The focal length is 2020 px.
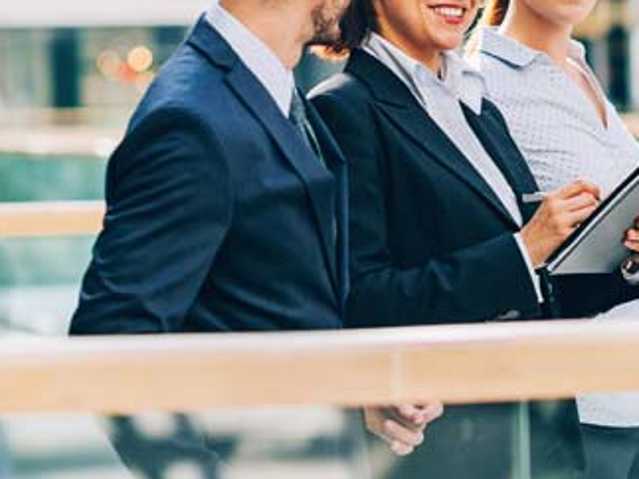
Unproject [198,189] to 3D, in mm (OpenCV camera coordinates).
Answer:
(-121, -51, 2057)

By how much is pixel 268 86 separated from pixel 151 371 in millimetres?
450

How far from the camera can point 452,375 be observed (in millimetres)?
1960

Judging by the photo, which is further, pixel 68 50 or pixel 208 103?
pixel 68 50

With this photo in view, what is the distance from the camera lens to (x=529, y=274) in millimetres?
2510

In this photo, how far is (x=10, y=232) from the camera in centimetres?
493

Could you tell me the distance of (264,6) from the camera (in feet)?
7.39

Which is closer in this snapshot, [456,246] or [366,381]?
[366,381]

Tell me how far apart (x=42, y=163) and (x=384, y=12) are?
9556 mm

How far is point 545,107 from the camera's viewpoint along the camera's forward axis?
294 cm

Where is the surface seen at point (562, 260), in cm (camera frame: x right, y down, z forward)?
(31, 3, 255)

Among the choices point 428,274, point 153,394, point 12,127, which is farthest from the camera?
point 12,127

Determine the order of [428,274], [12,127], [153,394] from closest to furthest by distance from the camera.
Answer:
[153,394] → [428,274] → [12,127]

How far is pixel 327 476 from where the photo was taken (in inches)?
78.8

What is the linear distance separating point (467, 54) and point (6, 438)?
1.34 metres

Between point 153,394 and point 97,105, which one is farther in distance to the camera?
point 97,105

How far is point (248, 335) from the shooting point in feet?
6.54

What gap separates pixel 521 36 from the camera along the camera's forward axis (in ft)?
9.89

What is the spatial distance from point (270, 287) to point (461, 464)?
0.30 metres

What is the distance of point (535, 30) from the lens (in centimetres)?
301

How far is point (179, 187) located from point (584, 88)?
1142 mm

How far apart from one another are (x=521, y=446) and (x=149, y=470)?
38 cm

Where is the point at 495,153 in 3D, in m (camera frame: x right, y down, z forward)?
(0.24, -0.12, 2.74)
